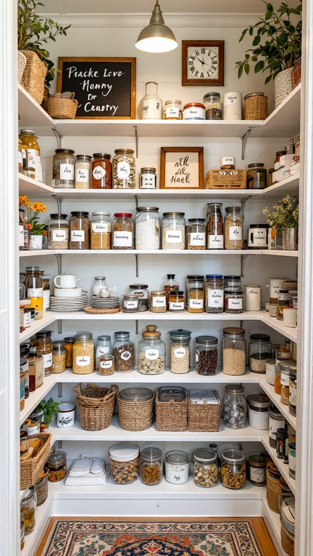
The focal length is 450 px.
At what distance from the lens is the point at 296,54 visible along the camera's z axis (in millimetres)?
2180

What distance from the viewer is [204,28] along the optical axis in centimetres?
272

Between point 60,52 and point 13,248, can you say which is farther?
point 60,52

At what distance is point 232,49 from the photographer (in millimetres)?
2719

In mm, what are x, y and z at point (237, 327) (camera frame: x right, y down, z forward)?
(493, 304, 2764)

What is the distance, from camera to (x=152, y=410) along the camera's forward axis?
2.71 meters

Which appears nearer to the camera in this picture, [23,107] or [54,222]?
[23,107]

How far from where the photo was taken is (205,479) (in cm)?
254

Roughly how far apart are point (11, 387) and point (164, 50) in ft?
5.68

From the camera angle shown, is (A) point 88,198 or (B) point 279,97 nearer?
(B) point 279,97

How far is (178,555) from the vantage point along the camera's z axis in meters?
2.17

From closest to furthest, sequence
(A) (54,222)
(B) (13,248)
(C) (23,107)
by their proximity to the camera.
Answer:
(B) (13,248) → (C) (23,107) → (A) (54,222)

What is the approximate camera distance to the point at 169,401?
2.56 meters

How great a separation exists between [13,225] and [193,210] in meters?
1.51

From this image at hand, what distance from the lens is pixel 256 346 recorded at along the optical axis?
268 centimetres

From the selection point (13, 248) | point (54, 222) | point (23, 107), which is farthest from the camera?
point (54, 222)

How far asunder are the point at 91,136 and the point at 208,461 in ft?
6.69

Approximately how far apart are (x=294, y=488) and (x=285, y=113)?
5.54ft

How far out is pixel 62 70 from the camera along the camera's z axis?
2705mm

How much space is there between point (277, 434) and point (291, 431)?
0.20 meters

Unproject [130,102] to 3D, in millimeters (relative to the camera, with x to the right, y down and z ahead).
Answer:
(-157, -1044, 2686)

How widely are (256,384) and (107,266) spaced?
1173 millimetres

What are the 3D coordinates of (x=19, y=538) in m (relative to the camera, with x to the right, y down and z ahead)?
(-0.47, 0.89, 1.54)
